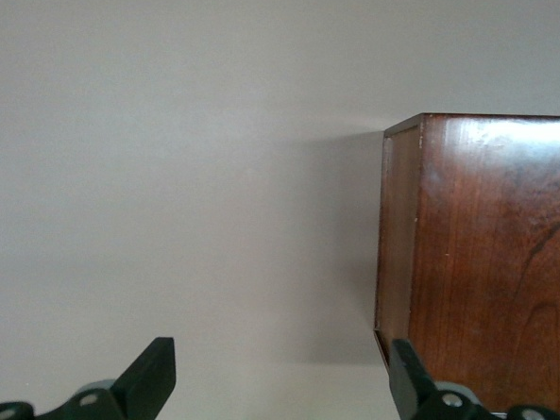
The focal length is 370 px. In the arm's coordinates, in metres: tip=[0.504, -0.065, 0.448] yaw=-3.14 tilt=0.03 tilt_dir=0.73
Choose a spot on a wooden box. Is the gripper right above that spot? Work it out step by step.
Wooden box: pixel (492, 260)
Where the gripper would land: (306, 227)
Error right in the picture ≈ 0.208 m
Error up in the picture ≈ -0.013 m
Picture right, in the arm's axes = (cos(yaw), sin(yaw)) = (cos(-3.14), sin(-3.14)) = (-1.000, -0.002)
Picture up, in the arm's axes = (-sin(yaw), cos(yaw)) = (0.002, -1.000)
Move = error right × picture right + error up × picture up = 0.208 × (-1.000, -0.002) + (-0.013) × (0.002, -1.000) = (-0.208, 0.013) m
Target = tip + move = (0.504, -0.065) + (-0.208, 0.013) = (0.296, -0.052) m
Length of the move = √((-0.208)² + 0.013²) = 0.208 m
Lined up (within 0.02 m)? 0.208 ≥ 0.02, so no
